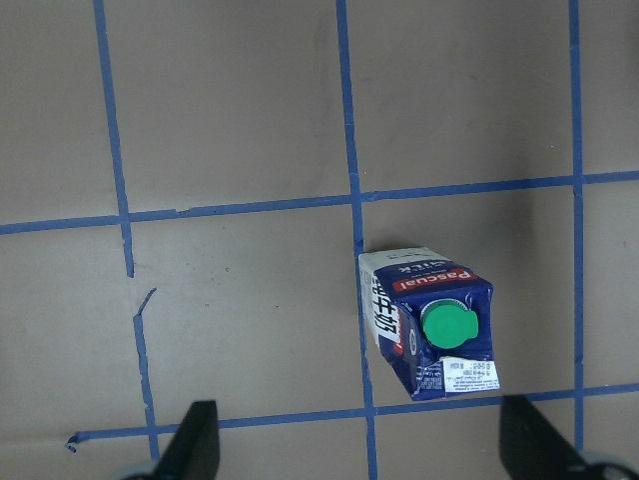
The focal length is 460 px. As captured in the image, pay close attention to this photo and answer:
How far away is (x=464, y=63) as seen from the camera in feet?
1.566

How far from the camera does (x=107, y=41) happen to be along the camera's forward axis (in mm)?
468

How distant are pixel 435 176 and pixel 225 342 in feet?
0.959

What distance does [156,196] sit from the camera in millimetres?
488

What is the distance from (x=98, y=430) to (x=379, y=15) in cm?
54.6

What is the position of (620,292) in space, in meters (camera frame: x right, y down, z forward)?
(0.329, 0.062, 0.513)

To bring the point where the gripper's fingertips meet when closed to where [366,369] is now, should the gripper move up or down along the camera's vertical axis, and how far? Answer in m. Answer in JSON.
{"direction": "down", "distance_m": 0.089}

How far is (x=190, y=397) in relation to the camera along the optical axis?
0.518 metres

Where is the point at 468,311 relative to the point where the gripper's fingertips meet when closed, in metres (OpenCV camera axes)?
(0.085, -0.010, 0.148)

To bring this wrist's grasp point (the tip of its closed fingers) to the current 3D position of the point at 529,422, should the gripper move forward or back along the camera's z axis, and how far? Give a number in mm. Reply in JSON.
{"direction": "back", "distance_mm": 34}

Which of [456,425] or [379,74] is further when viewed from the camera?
[456,425]

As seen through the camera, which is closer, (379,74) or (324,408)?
(379,74)

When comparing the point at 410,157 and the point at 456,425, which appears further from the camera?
the point at 456,425

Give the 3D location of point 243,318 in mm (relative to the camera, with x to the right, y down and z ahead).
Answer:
(-91, 90, 508)

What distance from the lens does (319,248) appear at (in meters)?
0.499

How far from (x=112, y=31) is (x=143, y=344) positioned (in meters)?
0.330

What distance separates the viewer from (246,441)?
1.724 feet

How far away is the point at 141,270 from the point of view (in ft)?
1.635

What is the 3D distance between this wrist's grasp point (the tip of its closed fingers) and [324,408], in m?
0.387

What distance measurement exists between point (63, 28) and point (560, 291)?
23.40 inches

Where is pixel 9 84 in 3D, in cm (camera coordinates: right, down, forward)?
(-32.5, -15.7, 47.1)

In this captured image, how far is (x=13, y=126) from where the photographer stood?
47.6 cm

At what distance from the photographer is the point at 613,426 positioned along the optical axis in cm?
53.4

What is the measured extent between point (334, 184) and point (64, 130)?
0.941 ft

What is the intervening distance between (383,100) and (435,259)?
189 mm
